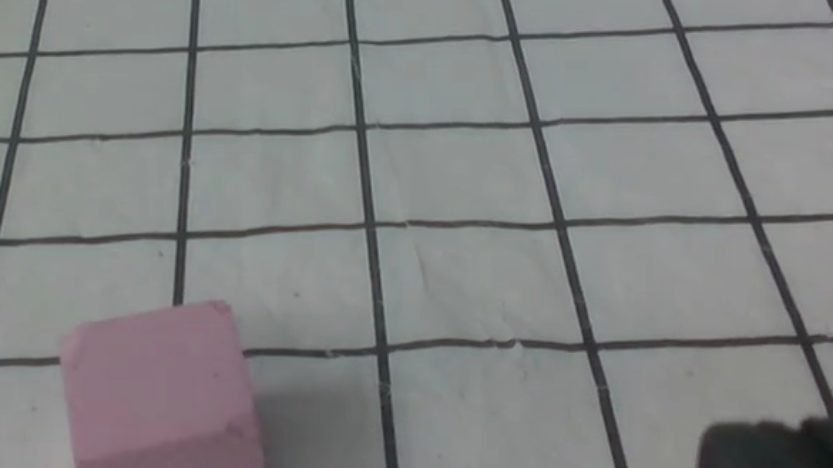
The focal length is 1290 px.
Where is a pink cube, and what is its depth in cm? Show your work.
Position in the image: (154, 364)
Edges: (73, 448), (253, 412)
Span in the image = √((253 - 73)² + (448 - 412)²) = 184 px
Physical span ≈ 3.4 cm
Depth = focal length · physical span / span in the image = 1290 · 3.4 / 184 = 23.8 cm
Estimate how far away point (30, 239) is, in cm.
32.9
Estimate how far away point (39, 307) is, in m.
0.312
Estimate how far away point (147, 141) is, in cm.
35.6
